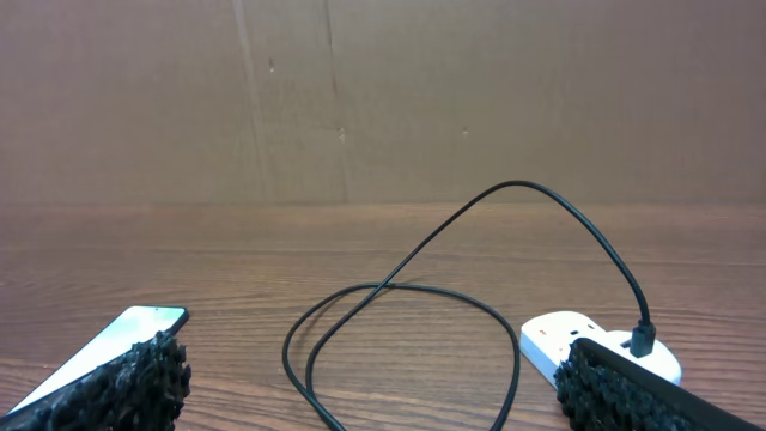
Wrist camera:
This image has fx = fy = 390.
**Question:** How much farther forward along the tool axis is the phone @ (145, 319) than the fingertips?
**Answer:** 24.8 centimetres.

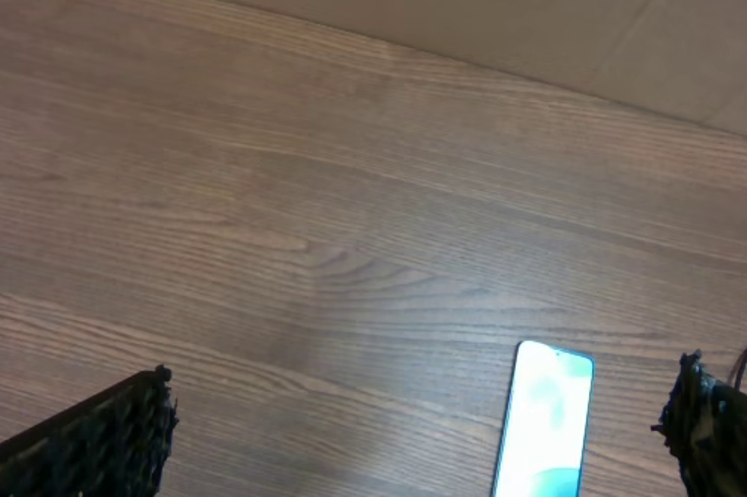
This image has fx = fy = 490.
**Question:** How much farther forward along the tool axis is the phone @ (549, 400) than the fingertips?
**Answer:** 26.9 centimetres.

